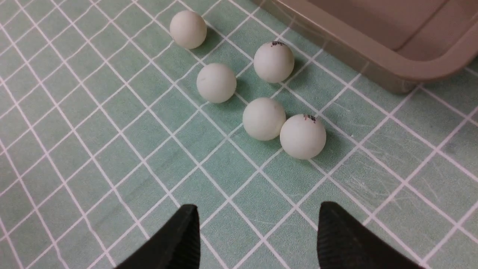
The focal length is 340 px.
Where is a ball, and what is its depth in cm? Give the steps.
Pixel: (264, 113)
Endpoints: (254, 138), (272, 99)
Size in pixels = √((272 - 254)² + (138 - 99)²) = 43 px
True size ≈ 3.9 cm
Depth = focal length · true size / size in pixels = 340 · 3.9 / 43 = 30.8 cm
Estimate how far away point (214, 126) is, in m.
0.345
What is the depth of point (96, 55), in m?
0.422
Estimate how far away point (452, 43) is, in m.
0.314
